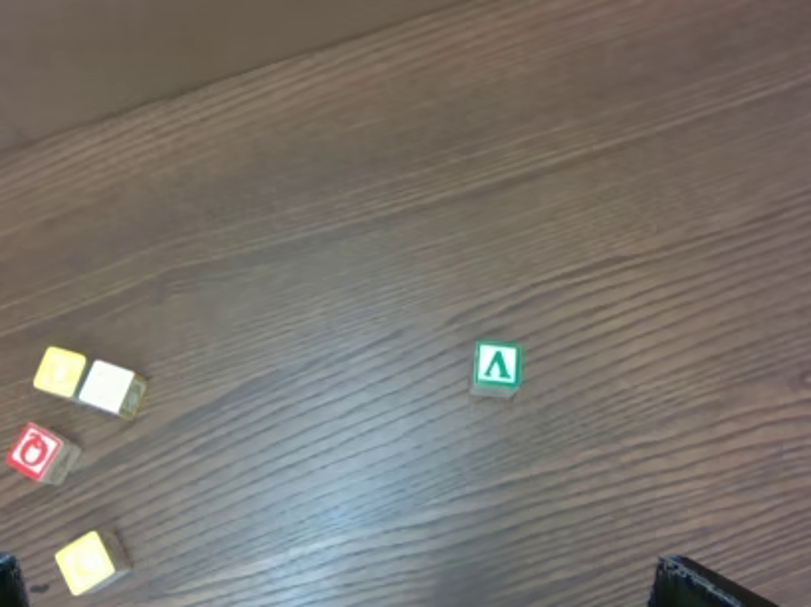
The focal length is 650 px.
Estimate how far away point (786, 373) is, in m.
0.43
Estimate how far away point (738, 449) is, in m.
0.41
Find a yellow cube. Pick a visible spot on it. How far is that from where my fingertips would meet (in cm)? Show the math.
Where the fingertips would meet: pixel (331, 590), depth ≈ 9.5 cm
Yellow cube: pixel (94, 556), depth ≈ 40.0 cm
Forward = object depth − fingertip depth = 40.0 − 9.5 = 30.5 cm
Right of the fingertips ≈ -14.9 cm
Down from the fingertips ≈ 9.1 cm
Distance = √(forward² + right² + down²) = √(30.5² + (-14.9)² + 9.1²) = 35.1 cm
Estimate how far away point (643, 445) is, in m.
0.42
